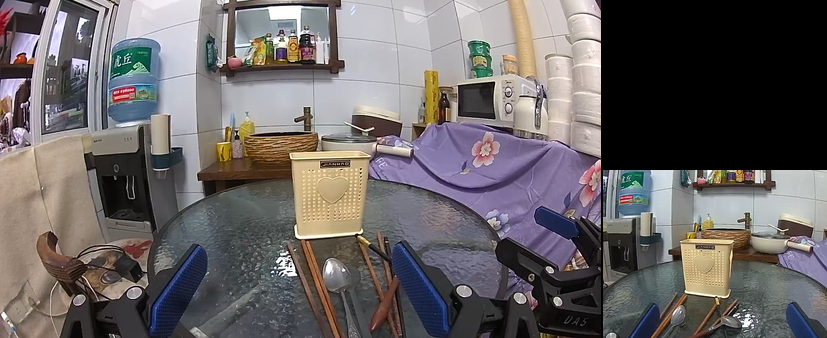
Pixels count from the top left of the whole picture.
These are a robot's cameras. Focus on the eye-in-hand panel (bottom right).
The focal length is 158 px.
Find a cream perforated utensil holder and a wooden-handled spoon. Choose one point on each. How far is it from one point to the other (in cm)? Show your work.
Cream perforated utensil holder: at (707, 268), depth ≈ 42.1 cm
Wooden-handled spoon: at (701, 334), depth ≈ 26.0 cm
Gap in the image plane ≈ 11.0 cm
Depth gap = 42.1 − 26.0 = 16.1 cm
Distance = √(gap in the image plane² + depth gap²) = √(11.0² + 16.1²) = 19.5 cm
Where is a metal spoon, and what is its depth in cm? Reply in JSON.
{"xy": [674, 321], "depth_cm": 30.5}
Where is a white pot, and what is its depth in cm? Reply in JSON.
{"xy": [769, 244], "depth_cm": 97.7}
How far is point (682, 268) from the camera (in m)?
0.706
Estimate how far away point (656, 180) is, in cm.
112.0
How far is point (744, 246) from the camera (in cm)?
116.7
